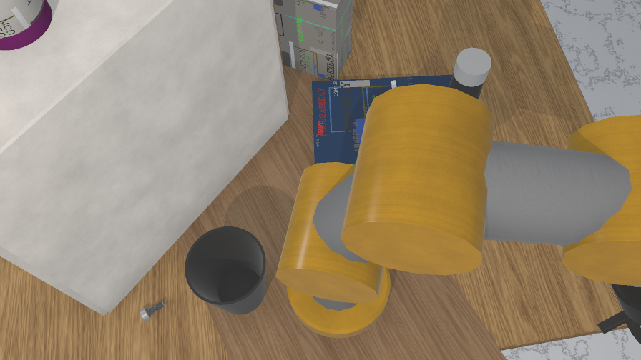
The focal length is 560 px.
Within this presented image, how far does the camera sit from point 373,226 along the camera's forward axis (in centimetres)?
35.8

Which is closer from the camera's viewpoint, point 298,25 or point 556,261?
point 556,261

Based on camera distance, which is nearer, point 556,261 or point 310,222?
point 310,222

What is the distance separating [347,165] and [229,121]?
224mm

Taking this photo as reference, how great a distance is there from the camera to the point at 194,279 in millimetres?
629

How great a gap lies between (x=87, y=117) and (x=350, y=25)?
0.451 m

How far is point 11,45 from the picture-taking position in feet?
1.514

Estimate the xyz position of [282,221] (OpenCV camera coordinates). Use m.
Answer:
(-0.051, 0.056, 0.753)

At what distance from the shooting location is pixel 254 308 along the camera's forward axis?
0.692m

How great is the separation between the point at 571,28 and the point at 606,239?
156.1 centimetres

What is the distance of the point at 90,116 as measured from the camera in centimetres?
48.0

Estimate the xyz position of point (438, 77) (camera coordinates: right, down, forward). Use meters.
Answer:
(0.175, -0.152, 0.828)

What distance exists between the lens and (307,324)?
669 millimetres

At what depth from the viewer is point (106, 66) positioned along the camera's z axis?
46.3cm

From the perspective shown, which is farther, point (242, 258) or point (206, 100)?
point (242, 258)

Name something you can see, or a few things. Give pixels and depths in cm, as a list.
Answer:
- bolt (152, 310): 69.7 cm
- cup (227, 269): 71.6 cm

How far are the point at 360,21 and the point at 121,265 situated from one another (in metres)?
0.524

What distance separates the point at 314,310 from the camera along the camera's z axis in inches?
26.18
